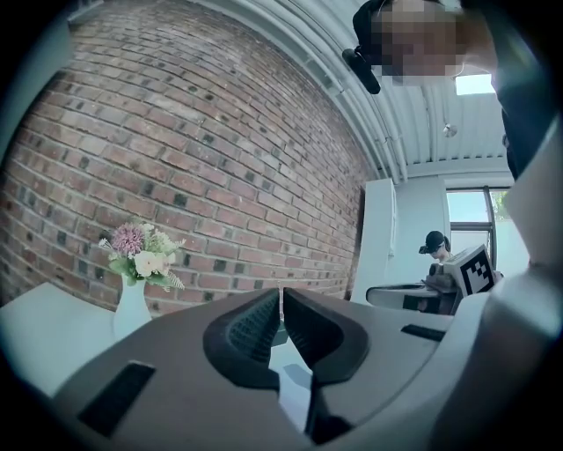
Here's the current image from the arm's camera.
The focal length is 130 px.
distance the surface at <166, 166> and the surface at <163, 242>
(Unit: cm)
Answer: approximately 26.3cm
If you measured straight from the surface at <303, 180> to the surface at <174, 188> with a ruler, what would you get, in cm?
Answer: approximately 59.8cm
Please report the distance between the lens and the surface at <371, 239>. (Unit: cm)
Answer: approximately 107.1cm
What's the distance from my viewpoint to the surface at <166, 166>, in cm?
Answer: approximately 32.6cm
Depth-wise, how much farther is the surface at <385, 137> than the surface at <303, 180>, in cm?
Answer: approximately 51.4cm
